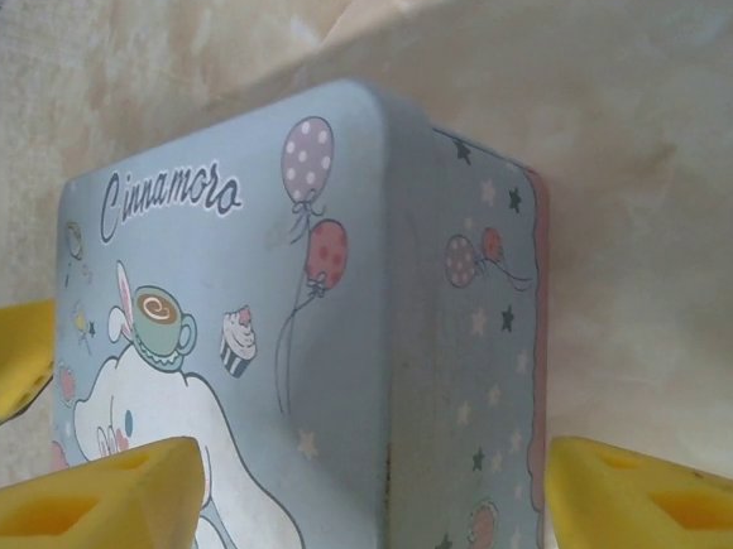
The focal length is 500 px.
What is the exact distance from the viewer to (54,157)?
1.466ft

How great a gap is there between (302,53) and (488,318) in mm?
159

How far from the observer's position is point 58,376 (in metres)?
0.195

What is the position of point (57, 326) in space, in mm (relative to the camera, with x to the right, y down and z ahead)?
(-123, 21, 197)

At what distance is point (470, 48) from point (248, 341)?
0.385 ft

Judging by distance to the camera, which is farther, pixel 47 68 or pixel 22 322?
pixel 47 68

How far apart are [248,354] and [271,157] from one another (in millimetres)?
43

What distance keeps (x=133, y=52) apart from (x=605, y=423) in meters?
0.358

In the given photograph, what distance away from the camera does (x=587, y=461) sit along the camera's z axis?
3.06 inches

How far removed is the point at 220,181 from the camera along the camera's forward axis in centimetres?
11.9

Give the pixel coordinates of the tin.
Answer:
(282, 282)

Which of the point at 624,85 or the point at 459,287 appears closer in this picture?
the point at 459,287

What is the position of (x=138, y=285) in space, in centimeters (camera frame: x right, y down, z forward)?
(-6.7, 0.3, 14.6)

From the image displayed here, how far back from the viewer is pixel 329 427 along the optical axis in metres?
0.092

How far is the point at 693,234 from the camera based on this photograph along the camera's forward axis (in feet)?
0.384

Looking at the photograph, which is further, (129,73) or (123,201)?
(129,73)

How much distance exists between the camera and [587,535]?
77 mm

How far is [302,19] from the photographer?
0.217 m
